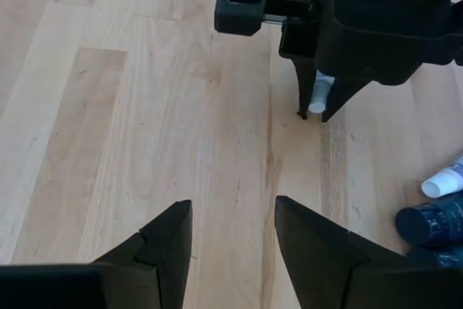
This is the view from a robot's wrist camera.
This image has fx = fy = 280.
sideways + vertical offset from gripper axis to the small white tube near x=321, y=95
0.09 m to the right, 0.02 m up
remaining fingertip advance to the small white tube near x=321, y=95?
About 0.14 m
